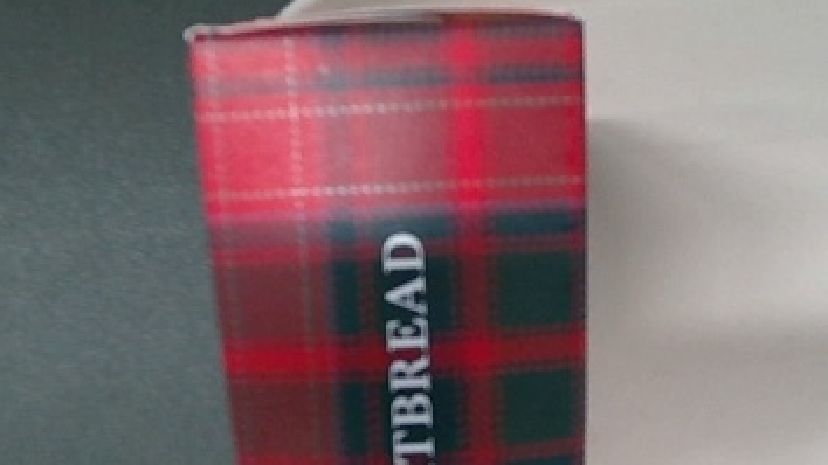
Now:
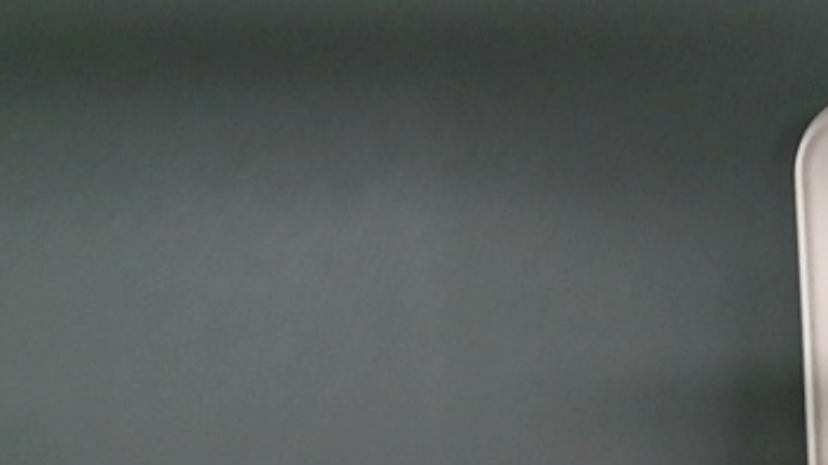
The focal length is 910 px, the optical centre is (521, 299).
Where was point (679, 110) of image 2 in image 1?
[9, 11]
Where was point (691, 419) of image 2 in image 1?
out of view
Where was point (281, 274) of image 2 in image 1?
out of view
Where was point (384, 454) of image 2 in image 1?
out of view
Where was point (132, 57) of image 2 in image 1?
out of view
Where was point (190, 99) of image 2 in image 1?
out of view
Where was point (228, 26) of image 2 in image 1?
out of view
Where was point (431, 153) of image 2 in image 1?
out of view
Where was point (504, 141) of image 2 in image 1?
out of view
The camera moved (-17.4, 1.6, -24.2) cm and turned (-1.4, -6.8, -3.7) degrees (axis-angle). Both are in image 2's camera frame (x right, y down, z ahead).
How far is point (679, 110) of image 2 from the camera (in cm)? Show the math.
Same point in image 1: (9, 11)
Lens distortion: small
Corrected for the turn = (9, 11) rotated by (1.4, 6.8, 3.7) degrees = (158, -25)
Shift in x = 158 - 679 = -521 px
Pixels from centre = 158 - 521 = -363 px
Depth = (focal length · move right - pixels from centre · move ahead) / shift = (910 · (-17.4) - (-363) · (-24.2)) / (-521) = (-15834 - 8784.6) / (-521) = -24618.6 / (-521) = 47.3 cm
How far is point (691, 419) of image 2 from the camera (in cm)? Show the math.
Same point in image 1: out of view, so can't triangulate
Depth by eye ≈ 47.7 cm
